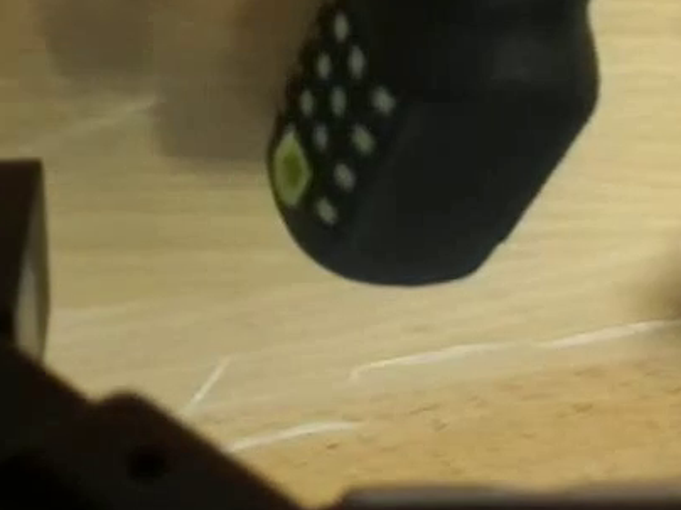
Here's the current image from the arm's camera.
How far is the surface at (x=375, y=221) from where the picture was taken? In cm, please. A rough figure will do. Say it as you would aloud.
seventeen centimetres
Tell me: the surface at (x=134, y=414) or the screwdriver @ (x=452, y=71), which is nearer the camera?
the surface at (x=134, y=414)
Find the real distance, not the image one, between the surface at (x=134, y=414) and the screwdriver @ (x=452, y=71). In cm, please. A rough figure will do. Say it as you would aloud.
eight centimetres
